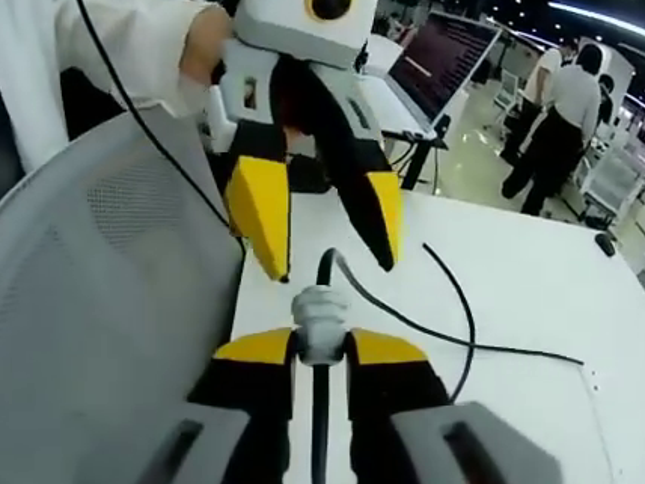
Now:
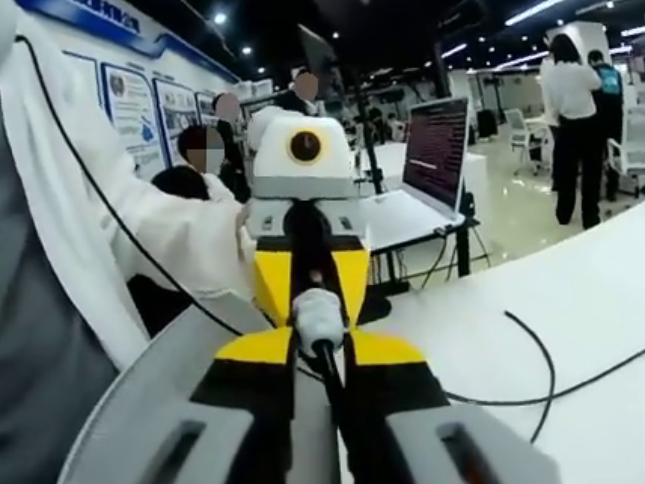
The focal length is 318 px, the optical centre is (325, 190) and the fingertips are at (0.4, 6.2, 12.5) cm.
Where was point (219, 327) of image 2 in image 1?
[150, 146]
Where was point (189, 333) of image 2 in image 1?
[114, 146]
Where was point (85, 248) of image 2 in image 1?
[26, 16]
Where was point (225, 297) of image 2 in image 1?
[155, 109]
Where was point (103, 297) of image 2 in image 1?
[31, 77]
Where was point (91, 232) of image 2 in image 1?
[39, 1]
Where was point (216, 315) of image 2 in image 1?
[149, 128]
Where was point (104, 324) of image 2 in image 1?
[22, 110]
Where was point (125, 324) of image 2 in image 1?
[46, 113]
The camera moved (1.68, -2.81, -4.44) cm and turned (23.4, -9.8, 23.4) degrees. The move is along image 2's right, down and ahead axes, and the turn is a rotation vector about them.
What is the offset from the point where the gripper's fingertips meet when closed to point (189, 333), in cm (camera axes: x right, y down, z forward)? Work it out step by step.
In image 1: (114, 146)
Lens distortion: too large to triangulate
Depth by eye ~ 27.6 cm
Right of the camera ~ -13.8 cm
Down from the camera ~ 14.5 cm
From the fingertips = (right, down, depth) - fingertips = (-13.8, 14.5, 27.6) - (0.4, 6.2, 12.5) = (-14.2, 8.3, 15.1) cm
If I closed now, would that point be between the fingertips? no
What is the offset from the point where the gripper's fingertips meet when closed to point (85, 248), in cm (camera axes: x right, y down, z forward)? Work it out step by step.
In image 1: (26, 16)
Lens distortion: too large to triangulate
Depth by eye ~ 22.2 cm
Right of the camera ~ -21.6 cm
Down from the camera ~ 5.2 cm
From the fingertips = (right, down, depth) - fingertips = (-21.6, 5.2, 22.2) - (0.4, 6.2, 12.5) = (-22.0, -1.0, 9.7) cm
If I closed now, would that point be between the fingertips? no
